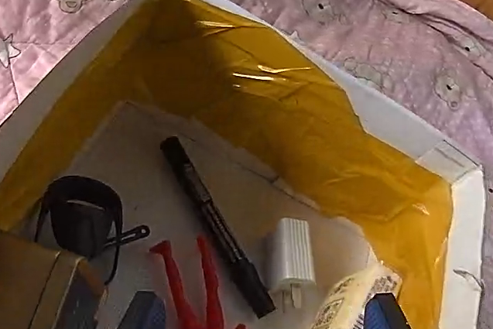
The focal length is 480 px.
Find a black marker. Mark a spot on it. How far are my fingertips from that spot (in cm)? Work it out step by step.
Where the fingertips would meet: pixel (265, 304), depth ≈ 13.1 cm
Black marker: pixel (241, 268), depth ≈ 29.4 cm
Ahead = object depth - fingertip depth = 29.4 - 13.1 = 16.3 cm
Right of the fingertips ≈ -1.5 cm
Down from the fingertips ≈ 2.0 cm
Distance = sqrt(ahead^2 + right^2 + down^2) = sqrt(16.3^2 + (-1.5)^2 + 2.0^2) = 16.5 cm
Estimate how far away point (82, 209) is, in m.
0.250
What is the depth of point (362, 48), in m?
0.464
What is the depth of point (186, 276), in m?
0.285
